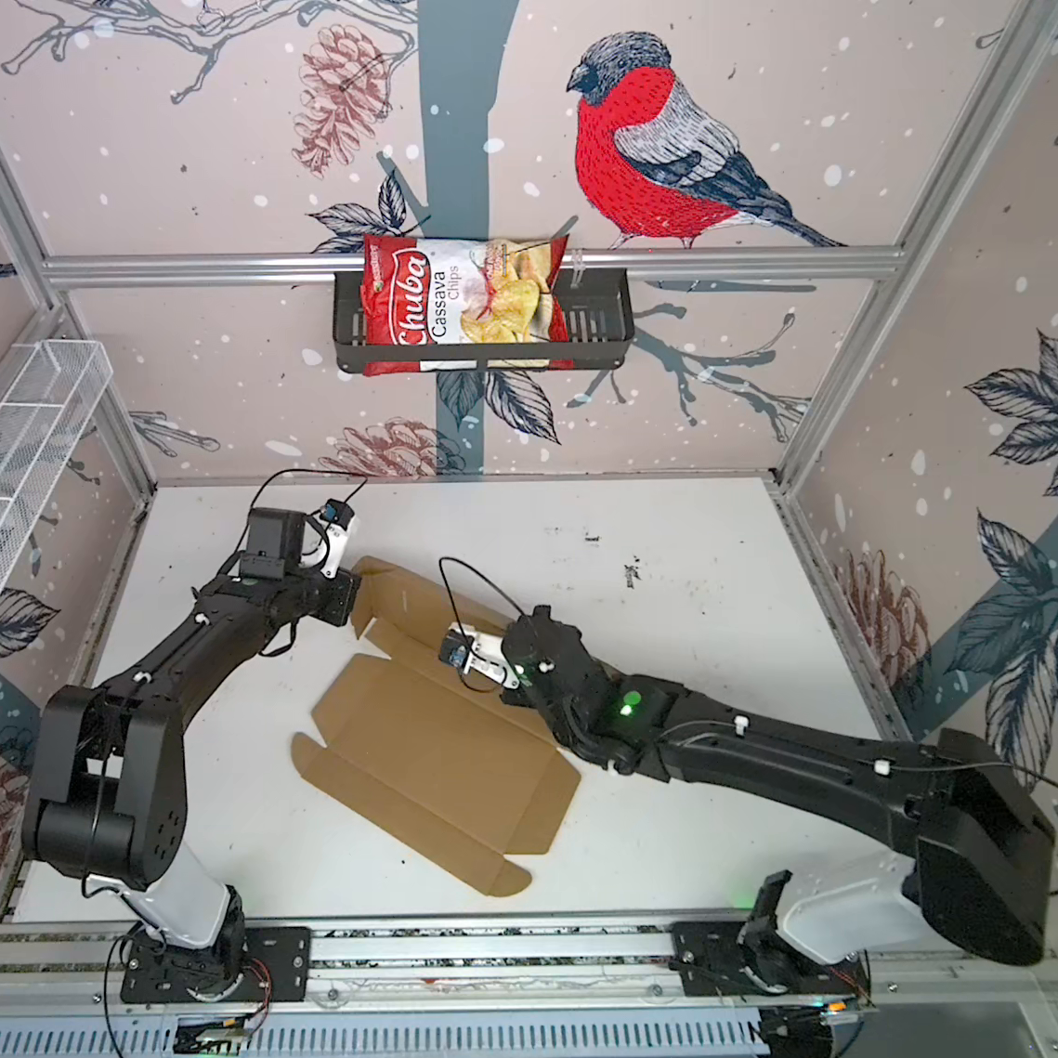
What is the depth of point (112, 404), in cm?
112.5
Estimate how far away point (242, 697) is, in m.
0.95
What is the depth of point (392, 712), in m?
0.94
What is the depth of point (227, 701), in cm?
95.9
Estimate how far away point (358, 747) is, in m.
0.91
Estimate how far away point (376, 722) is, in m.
0.94
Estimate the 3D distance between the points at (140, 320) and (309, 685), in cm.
60.3
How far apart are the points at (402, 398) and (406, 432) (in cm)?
7.5
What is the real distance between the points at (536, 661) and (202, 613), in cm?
30.0
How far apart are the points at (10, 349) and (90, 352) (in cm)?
10.8
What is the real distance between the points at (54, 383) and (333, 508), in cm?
45.4
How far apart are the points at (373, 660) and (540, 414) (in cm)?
52.5
